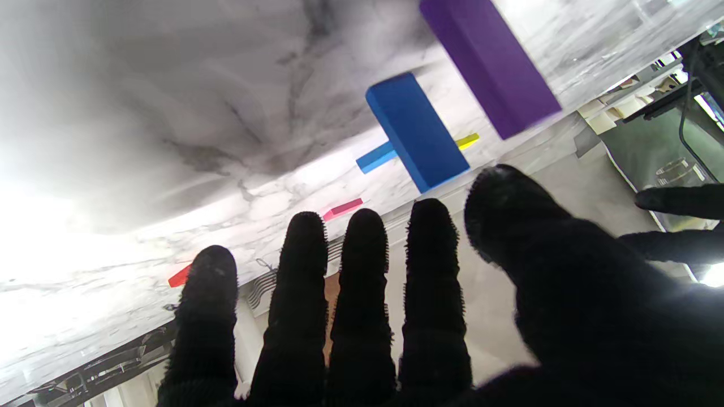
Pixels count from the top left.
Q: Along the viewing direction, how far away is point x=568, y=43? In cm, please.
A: 18.5cm, roughly.
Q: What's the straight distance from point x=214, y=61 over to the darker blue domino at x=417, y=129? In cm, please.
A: It's about 6.9cm.
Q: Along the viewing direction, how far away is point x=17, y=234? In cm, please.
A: 8.7cm.
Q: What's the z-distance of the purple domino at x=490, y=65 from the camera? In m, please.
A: I'd say 0.077m.
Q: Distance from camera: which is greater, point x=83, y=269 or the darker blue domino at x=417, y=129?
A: Point x=83, y=269 is further.
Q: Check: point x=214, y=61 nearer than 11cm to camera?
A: yes
